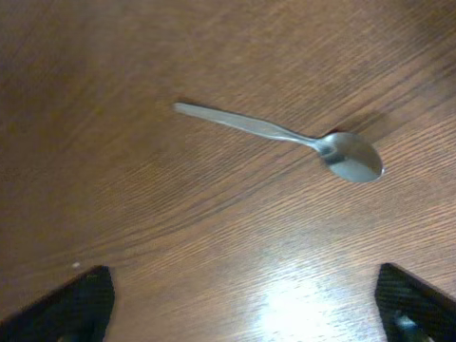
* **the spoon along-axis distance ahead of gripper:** 9.7 cm
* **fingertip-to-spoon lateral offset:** 6.2 cm right
